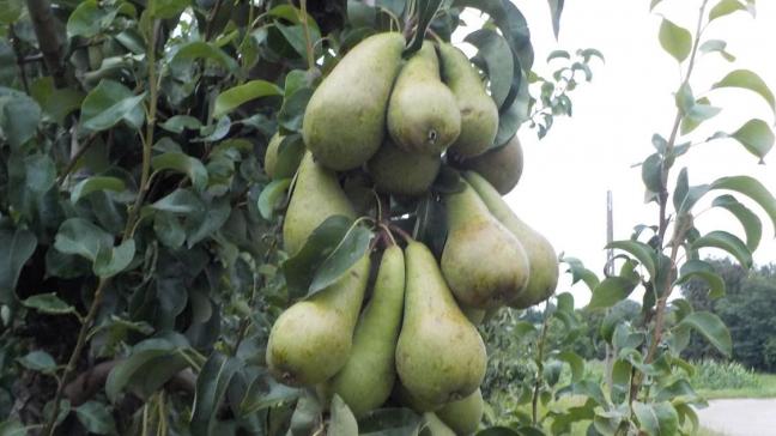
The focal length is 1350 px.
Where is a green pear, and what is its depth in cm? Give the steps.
Pixel: (375, 340)
Endpoints: (356, 416), (398, 247)
Span in the image = √((398 - 356)² + (416 - 247)²) = 174 px
Real span ≈ 12.6 cm
Depth = focal length × real span / span in the image = 1350 × 12.6 / 174 = 97.8 cm
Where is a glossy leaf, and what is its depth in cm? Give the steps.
Pixel: (243, 96)
Endpoints: (213, 107), (274, 84)
Span in the image = √((274 - 213)² + (107 - 84)²) = 65 px
Real span ≈ 5.5 cm
Depth = focal length × real span / span in the image = 1350 × 5.5 / 65 = 114.2 cm
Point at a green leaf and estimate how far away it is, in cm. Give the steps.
Pixel: (495, 61)
Endpoints: (483, 29), (505, 98)
Span in the image = √((505 - 483)² + (98 - 29)²) = 72 px
Real span ≈ 5.8 cm
Depth = focal length × real span / span in the image = 1350 × 5.8 / 72 = 108.8 cm
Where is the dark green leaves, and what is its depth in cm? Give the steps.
Pixel: (326, 255)
Endpoints: (289, 290), (361, 224)
Span in the image = √((361 - 289)² + (290 - 224)²) = 98 px
Real span ≈ 7.1 cm
Depth = focal length × real span / span in the image = 1350 × 7.1 / 98 = 97.8 cm
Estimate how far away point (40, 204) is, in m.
1.25
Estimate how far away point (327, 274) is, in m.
0.98
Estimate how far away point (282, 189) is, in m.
1.09
